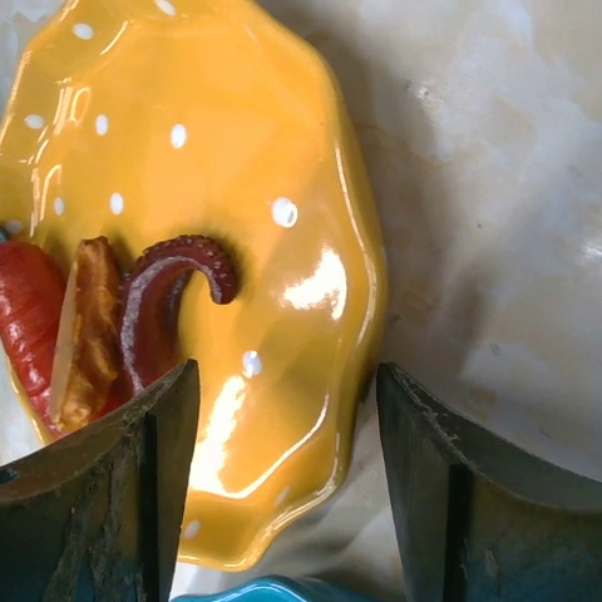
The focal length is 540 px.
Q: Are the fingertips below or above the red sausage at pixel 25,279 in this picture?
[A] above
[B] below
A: B
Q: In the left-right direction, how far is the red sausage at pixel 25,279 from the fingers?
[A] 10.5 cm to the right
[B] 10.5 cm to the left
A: B
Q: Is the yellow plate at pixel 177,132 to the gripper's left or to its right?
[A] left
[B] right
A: A
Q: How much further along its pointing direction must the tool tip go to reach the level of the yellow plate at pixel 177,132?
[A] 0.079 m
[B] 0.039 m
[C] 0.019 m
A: A
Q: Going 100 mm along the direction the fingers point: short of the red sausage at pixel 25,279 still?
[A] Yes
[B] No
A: B
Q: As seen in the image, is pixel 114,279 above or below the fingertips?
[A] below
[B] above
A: B
